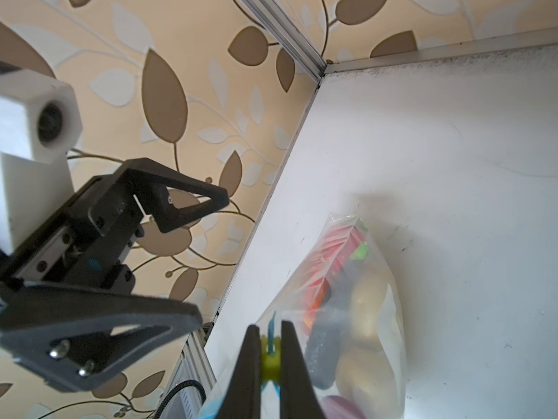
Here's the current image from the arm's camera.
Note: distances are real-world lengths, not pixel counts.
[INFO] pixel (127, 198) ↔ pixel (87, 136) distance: 12.6 in
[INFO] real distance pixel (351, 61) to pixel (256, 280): 19.9 in
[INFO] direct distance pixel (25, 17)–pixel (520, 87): 26.0 in
